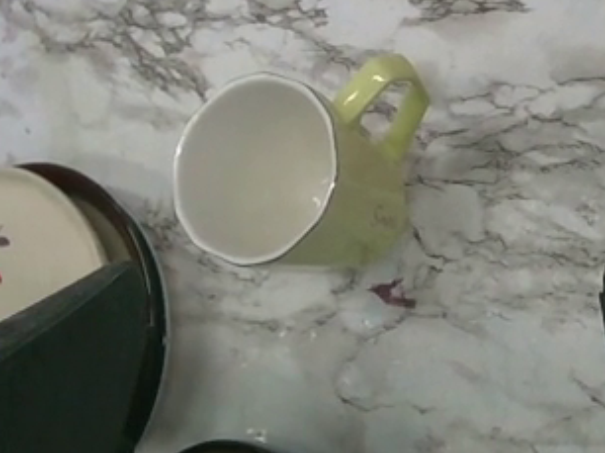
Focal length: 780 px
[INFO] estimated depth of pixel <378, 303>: 41.9 centimeters.
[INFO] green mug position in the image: <287, 169>
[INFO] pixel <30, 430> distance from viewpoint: 10.9 centimeters.
